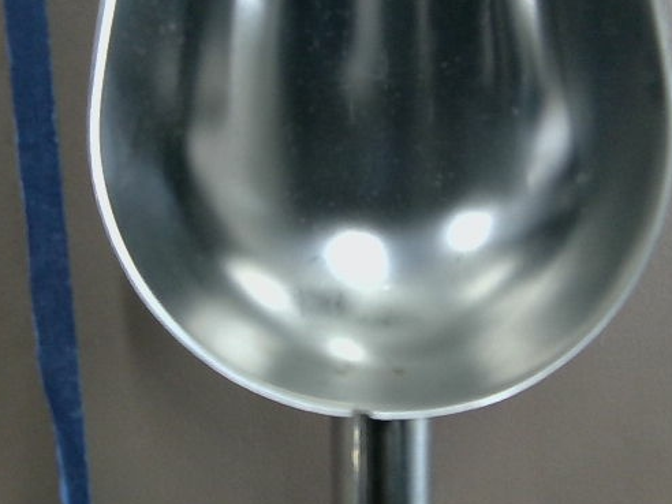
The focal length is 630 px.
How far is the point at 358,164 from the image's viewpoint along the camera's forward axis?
0.135 m

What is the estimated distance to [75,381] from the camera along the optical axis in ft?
0.522

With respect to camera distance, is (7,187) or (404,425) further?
(7,187)

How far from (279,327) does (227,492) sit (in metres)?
0.069

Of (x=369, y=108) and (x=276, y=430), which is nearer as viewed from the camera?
(x=369, y=108)

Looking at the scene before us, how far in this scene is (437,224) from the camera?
0.133 m

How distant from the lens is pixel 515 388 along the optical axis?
12.0cm

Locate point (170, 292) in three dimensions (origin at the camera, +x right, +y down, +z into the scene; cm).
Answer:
(-3.2, 0.8, 12.1)

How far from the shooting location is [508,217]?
133mm

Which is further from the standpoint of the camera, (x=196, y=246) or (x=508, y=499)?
(x=508, y=499)

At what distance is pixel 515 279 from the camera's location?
13.0 centimetres

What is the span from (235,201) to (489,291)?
0.055 meters

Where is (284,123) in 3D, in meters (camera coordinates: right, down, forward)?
(-0.011, -0.027, 0.134)

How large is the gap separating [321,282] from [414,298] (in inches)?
0.75

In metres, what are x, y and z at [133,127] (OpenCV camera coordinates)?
(-0.041, -0.025, 0.125)

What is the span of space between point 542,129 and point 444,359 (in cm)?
5.3

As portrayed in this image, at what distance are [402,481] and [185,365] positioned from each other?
0.073 m

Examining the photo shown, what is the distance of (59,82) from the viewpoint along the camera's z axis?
0.494ft

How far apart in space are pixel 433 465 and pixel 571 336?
68 mm

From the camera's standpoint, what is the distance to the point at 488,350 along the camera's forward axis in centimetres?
12.4

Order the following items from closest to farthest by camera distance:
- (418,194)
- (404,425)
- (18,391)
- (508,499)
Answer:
(404,425), (418,194), (18,391), (508,499)

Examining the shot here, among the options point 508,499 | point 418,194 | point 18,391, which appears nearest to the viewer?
point 418,194

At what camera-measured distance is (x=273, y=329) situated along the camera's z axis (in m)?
0.123
